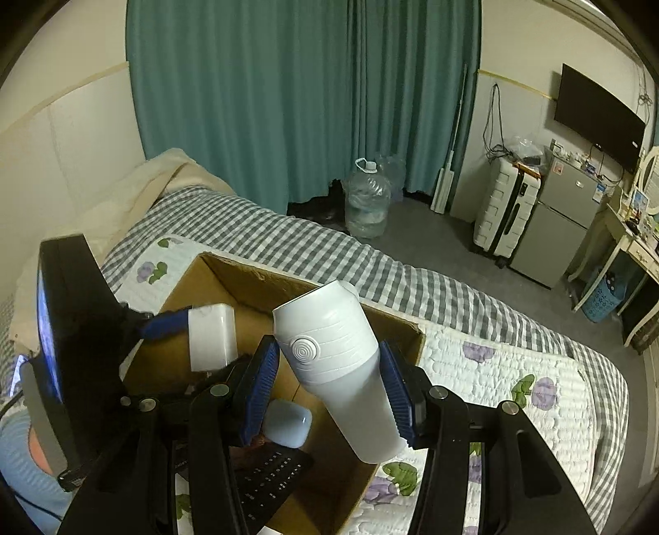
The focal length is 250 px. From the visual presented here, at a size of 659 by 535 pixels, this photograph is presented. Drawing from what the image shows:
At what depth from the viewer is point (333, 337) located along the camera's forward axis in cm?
9.7

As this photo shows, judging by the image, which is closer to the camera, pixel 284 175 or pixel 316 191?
pixel 284 175

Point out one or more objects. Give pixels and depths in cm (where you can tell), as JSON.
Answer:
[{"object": "water jug", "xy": [366, 199]}, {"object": "floral quilt", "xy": [515, 371], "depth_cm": 23.5}, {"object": "small fridge", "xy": [552, 210]}, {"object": "checked blanket", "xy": [371, 264], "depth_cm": 37.3}, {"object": "suitcase", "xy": [503, 206], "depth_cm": 115.4}, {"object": "pale blue case", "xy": [289, 421], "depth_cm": 21.6}]

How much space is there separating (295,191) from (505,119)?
1546mm

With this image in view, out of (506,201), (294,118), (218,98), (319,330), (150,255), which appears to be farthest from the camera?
(294,118)

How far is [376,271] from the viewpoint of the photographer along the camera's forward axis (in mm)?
357

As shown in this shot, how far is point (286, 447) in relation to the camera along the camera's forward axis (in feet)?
0.66

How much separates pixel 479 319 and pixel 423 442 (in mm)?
288

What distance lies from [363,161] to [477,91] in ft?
3.23

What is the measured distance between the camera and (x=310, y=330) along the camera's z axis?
96mm

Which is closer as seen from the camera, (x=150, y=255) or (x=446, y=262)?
(x=150, y=255)

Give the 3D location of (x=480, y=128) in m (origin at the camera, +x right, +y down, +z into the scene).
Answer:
(1.023, -1.007, 1.283)

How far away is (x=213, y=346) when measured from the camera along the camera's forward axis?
0.17 meters

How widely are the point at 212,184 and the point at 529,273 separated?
5.825ft

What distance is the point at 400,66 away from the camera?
132.4 centimetres

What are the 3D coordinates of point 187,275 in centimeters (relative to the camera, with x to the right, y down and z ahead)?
(-13.7, -0.2, 21.8)

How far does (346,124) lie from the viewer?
1763 millimetres

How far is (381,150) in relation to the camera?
1857 mm
